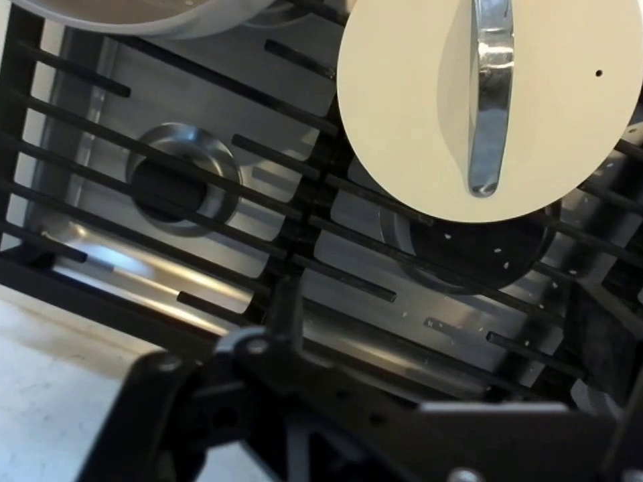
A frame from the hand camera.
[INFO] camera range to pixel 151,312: 17.4 in
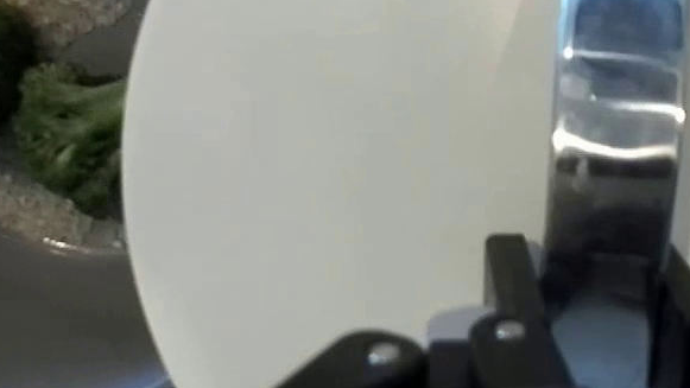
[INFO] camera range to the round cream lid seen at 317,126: 7.3 in
